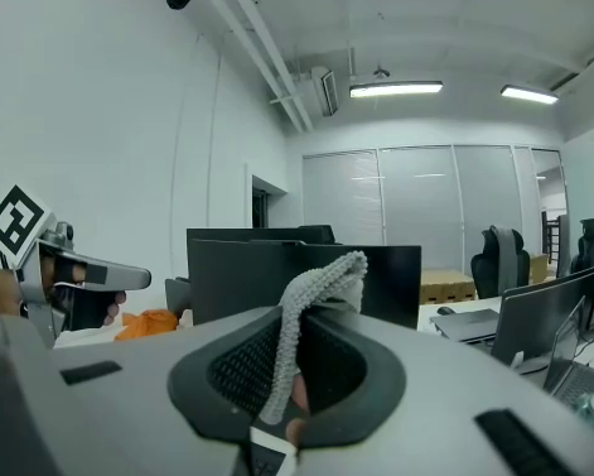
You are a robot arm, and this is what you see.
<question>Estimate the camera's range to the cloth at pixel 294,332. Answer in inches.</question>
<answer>3.6 in</answer>
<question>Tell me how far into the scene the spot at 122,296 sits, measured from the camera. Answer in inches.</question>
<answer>6.8 in</answer>
